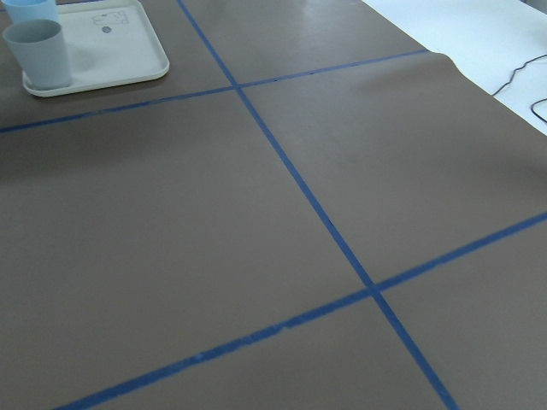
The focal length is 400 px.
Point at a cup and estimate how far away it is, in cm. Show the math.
Pixel: (37, 44)
Opposite edges: (29, 20), (46, 88)
Span in the image = sqrt((46 - 29)^2 + (88 - 20)^2) = 70 px
True span: about 9.8 cm
Distance from the camera = focal length * true span / span in the image = 400 * 9.8 / 70 = 56.0 cm
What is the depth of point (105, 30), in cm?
74.5
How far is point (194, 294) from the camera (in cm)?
39.3
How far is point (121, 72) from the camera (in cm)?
65.3
